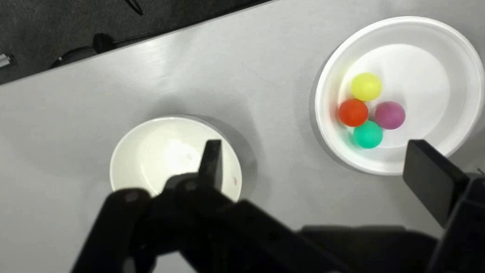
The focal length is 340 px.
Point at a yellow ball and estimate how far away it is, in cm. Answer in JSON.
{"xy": [366, 86], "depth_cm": 44.8}
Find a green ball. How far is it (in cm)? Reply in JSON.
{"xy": [368, 134], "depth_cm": 45.2}
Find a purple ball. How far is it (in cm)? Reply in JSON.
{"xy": [390, 114], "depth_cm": 44.8}
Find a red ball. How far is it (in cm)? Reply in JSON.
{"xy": [353, 113], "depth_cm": 45.2}
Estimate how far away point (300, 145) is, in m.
0.514
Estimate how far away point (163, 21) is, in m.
1.219
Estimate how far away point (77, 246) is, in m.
0.583
